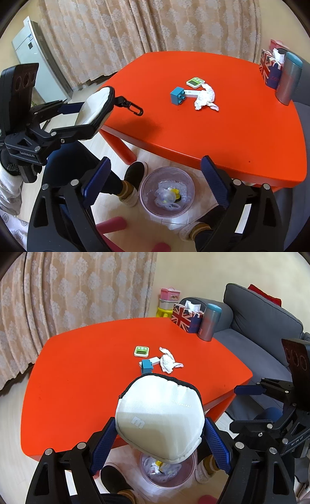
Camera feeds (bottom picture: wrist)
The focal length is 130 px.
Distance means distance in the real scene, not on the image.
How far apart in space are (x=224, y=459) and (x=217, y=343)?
548 mm

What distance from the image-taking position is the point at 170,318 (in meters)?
0.646

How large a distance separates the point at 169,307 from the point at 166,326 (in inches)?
45.19

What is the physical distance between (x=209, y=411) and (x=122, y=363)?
50.1cm

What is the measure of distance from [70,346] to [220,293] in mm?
1517

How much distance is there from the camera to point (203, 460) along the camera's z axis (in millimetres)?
501

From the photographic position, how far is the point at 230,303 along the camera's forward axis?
832mm

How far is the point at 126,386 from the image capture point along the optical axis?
0.275 meters

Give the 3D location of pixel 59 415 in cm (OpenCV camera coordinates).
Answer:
(-19.4, 7.2, 19.8)

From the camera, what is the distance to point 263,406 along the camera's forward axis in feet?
1.680

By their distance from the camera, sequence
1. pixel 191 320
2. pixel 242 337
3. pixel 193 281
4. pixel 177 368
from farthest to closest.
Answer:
pixel 193 281, pixel 242 337, pixel 191 320, pixel 177 368

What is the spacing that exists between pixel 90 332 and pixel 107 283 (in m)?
0.842

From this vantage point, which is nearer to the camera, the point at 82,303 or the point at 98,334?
the point at 98,334

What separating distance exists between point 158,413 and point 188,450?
0.140 feet

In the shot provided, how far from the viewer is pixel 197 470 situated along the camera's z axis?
49.7 cm

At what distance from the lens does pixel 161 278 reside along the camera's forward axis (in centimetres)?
122.7

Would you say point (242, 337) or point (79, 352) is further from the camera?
point (242, 337)

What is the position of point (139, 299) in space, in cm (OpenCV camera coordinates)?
(-18.0, -90.0, 126.5)

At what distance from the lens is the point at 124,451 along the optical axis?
0.571 m

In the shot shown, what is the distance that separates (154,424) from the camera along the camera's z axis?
0.105m

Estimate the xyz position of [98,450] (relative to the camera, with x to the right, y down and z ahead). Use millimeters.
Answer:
(-39, 48, 70)

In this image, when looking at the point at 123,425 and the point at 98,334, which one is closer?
the point at 123,425

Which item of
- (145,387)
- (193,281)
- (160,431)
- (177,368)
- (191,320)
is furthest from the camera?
(193,281)
